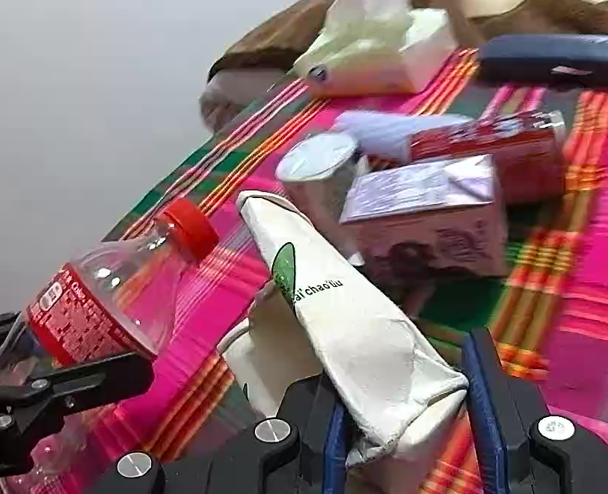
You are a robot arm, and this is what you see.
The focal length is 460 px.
Which has more distance from the camera: the crushed white paper cup near 342,323 or the dark blue case near 559,58?
Answer: the dark blue case
what is distance of the purple carton near 431,219 to the camera
Answer in millimeters.
Answer: 197 millimeters
Tell me how far into the scene the red can near 491,144 sits, measured from the camera. Answer in millimeters.
Answer: 214 millimeters
How far back from the foil-lidded cup near 319,167 is the tissue pack near 379,47 along the optical axis, in millimeters?
Answer: 137 millimeters
Let me know the depth of point 360,160. Answer in millimeters.
Answer: 250 millimeters
Could you estimate how far point 94,235 is from the camera, in millimeters?
Answer: 1332 millimeters
Determine the distance from the foil-lidded cup near 319,167 to the dark blue case near 559,58. Answer in millimeters.
Answer: 216 millimeters
